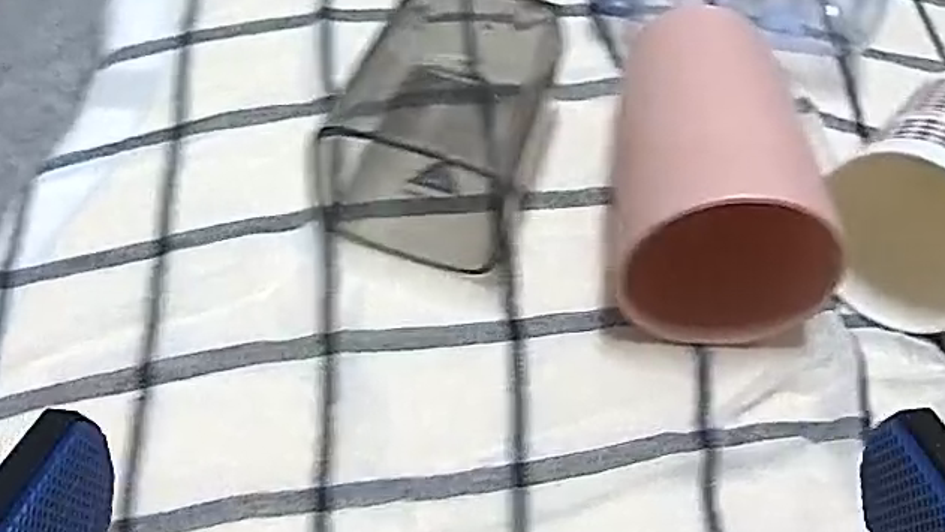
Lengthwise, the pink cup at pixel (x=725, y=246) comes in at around 4.7 inches.
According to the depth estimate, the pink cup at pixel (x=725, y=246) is 12.1 inches from the camera.
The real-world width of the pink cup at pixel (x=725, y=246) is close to 2.6 inches.
